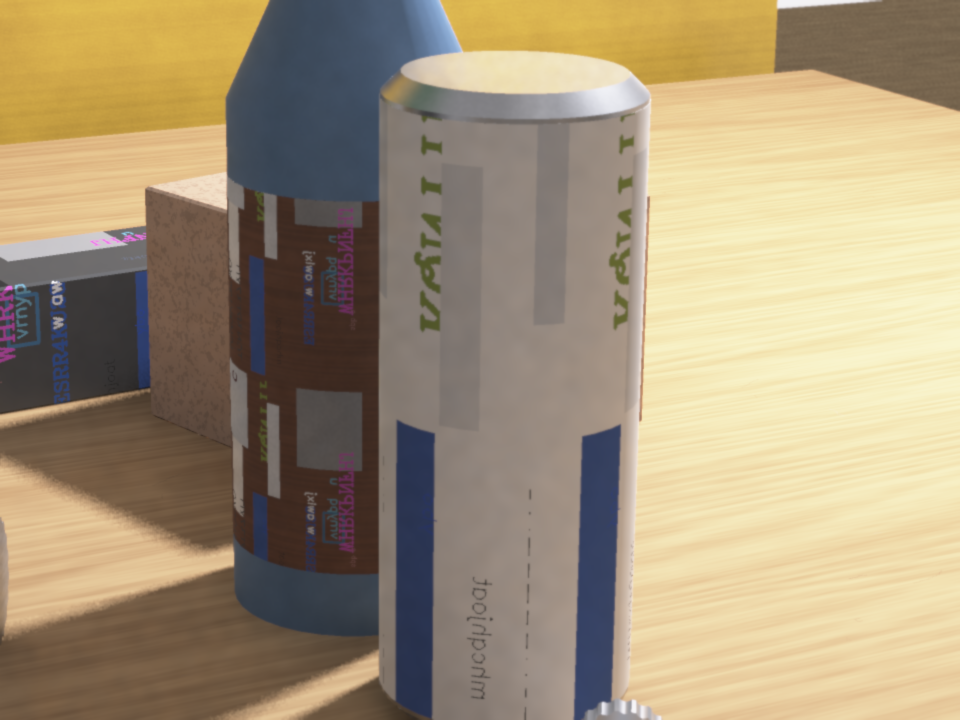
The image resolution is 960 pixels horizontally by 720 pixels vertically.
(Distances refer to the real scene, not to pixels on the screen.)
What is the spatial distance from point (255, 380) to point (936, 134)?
23.58 inches

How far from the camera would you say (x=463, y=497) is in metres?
0.461

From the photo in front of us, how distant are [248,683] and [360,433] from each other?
59mm

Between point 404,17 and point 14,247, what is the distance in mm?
239

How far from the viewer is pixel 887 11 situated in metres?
6.102

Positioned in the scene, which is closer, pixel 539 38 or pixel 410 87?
pixel 410 87

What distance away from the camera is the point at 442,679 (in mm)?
475

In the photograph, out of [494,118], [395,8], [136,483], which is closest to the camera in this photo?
[494,118]

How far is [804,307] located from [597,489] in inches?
13.15

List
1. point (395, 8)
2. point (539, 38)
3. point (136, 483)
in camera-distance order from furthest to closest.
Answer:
point (539, 38) → point (136, 483) → point (395, 8)

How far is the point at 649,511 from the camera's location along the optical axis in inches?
23.82

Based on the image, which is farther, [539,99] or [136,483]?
[136,483]

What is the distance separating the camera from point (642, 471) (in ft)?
2.077

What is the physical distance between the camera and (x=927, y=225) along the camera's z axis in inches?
35.21

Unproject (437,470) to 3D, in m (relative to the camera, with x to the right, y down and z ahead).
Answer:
(-0.008, 0.022, 0.462)

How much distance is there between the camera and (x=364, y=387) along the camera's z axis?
51.1 cm

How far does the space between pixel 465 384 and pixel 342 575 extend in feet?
0.286

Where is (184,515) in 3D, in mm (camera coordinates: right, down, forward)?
(-75, 39, 598)

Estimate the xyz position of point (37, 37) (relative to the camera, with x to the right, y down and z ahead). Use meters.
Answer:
(-0.197, -0.144, 1.051)

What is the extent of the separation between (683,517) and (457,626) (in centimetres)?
14.4

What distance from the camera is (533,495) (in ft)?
1.507

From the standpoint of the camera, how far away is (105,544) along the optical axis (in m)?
0.578
